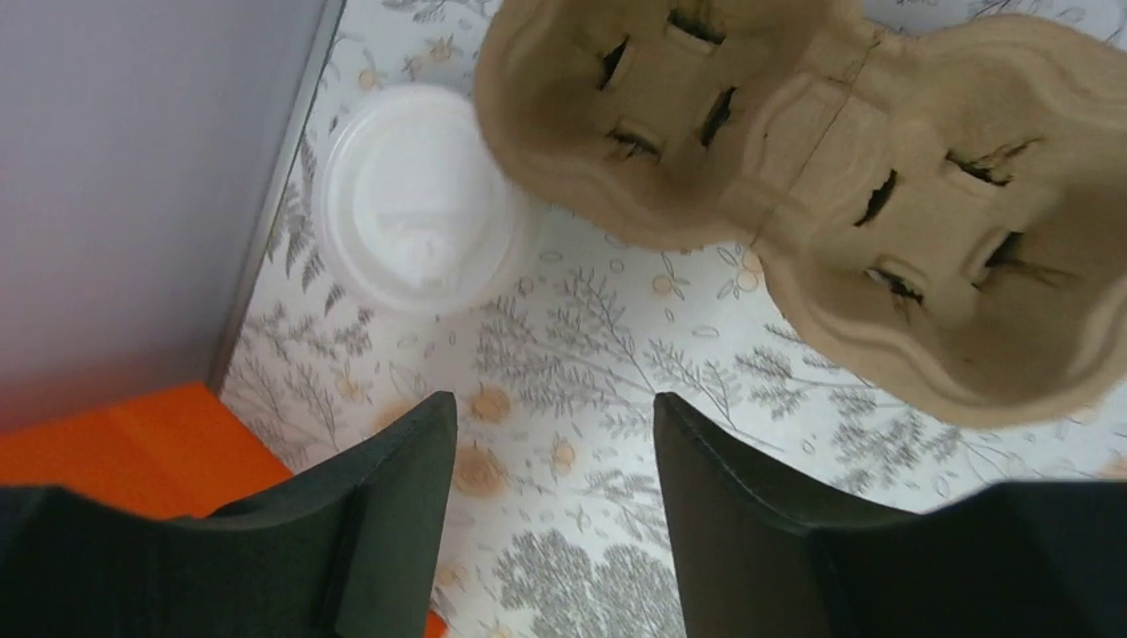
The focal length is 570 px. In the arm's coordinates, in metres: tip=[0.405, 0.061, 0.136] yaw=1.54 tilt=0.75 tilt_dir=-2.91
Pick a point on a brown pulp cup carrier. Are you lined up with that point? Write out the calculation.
Brown pulp cup carrier: pixel (905, 160)
Spot straight below the gripper: (623, 325)
Error right in the image ≈ 0.102 m
Error up in the image ≈ 0.069 m
Image right, in the arm's axes = (cos(yaw), sin(yaw)) = (cos(1.54), sin(1.54)) = (0.031, 1.000)
Image up, in the arm's axes = (-sin(yaw), cos(yaw)) = (-1.000, 0.031)
Move = error right * image right + error up * image up = 0.102 * (0.031, 1.000) + 0.069 * (-1.000, 0.031) = (-0.066, 0.104) m
Goal = tip + move = (0.405, 0.061) + (-0.066, 0.104) = (0.339, 0.165) m
Length of the move = sqrt((-0.066)^2 + 0.104^2) = 0.123 m
Lined up (within 0.02 m)? 0.123 >= 0.02, so no
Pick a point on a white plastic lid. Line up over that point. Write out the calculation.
White plastic lid: pixel (428, 225)
Spot straight below the gripper: (623, 325)
Error right in the image ≈ -0.077 m
Error up in the image ≈ 0.046 m
Image right, in the arm's axes = (cos(yaw), sin(yaw)) = (cos(1.54), sin(1.54)) = (0.031, 1.000)
Image up, in the arm's axes = (-sin(yaw), cos(yaw)) = (-1.000, 0.031)
Move = error right * image right + error up * image up = -0.077 * (0.031, 1.000) + 0.046 * (-1.000, 0.031) = (-0.048, -0.076) m
Goal = tip + move = (0.405, 0.061) + (-0.048, -0.076) = (0.357, -0.015) m
Length of the move = sqrt((-0.048)^2 + (-0.076)^2) = 0.090 m
Lined up already (within 0.02 m)? 0.090 >= 0.02, so no
